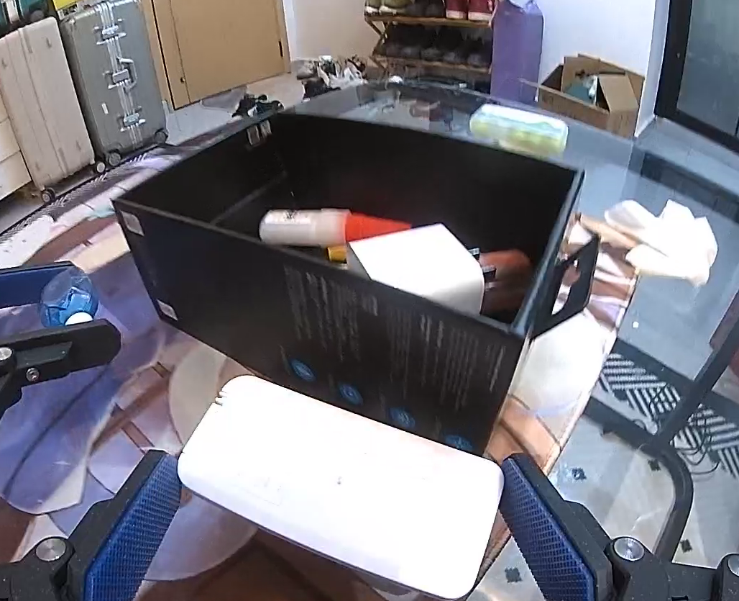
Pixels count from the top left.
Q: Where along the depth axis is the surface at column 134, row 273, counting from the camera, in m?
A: 0.252 m.
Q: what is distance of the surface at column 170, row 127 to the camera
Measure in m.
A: 1.967 m.
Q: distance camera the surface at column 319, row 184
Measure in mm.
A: 258 mm.
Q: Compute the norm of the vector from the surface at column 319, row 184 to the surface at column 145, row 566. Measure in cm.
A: 22.3 cm.
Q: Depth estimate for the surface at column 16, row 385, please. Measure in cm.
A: 11.0 cm.
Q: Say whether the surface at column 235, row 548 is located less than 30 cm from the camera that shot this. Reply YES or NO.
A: YES.
